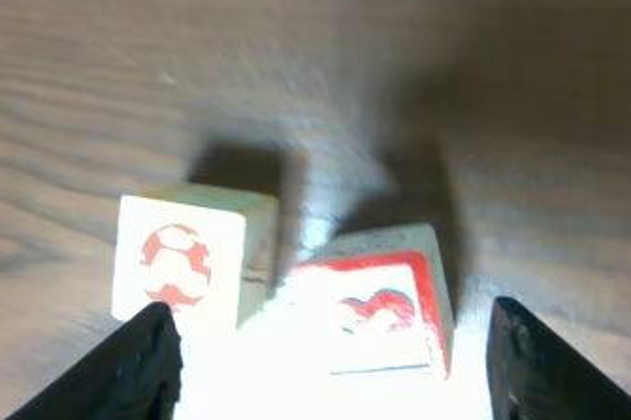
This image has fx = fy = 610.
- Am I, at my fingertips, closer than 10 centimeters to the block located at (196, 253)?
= Yes.
